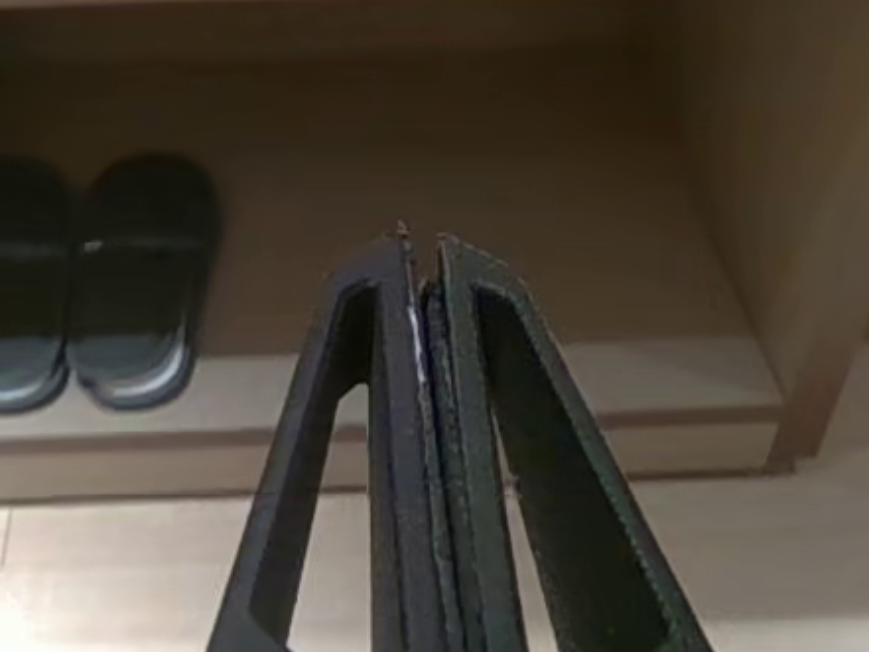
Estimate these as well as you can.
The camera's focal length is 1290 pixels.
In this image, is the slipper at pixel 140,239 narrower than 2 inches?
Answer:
No
